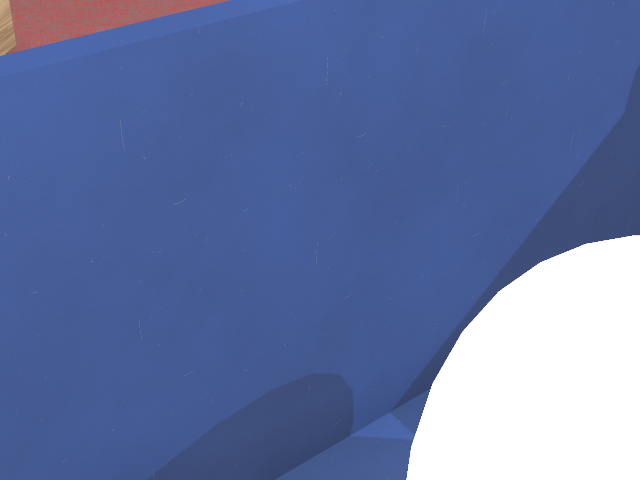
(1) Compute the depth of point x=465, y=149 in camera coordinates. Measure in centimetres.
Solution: Maybe 36.5 cm.
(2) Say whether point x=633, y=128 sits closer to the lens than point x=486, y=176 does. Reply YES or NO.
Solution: NO
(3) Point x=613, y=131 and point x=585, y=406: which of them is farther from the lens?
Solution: Point x=613, y=131 is further.
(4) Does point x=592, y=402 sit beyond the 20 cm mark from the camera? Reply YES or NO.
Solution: YES
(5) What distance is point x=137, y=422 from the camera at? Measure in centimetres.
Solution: I'd estimate 32.2 cm.
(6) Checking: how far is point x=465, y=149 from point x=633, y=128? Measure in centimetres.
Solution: Roughly 12.6 cm in a straight line.
